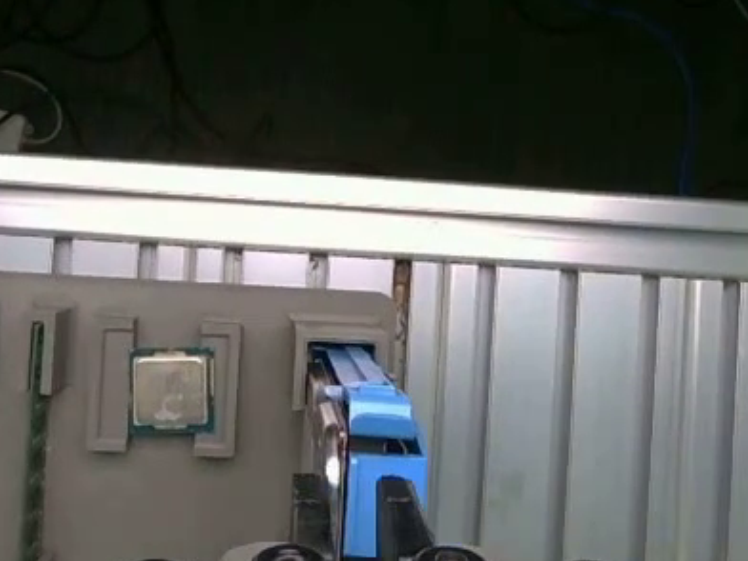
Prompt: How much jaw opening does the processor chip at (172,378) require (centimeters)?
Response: 3.4 centimeters

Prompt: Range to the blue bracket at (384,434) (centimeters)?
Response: 18.9 centimeters

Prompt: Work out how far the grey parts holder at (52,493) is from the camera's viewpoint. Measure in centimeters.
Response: 33.8 centimeters

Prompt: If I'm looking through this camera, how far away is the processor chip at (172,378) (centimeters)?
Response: 32.9 centimeters

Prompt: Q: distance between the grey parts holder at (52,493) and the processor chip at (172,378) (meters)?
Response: 0.078 meters

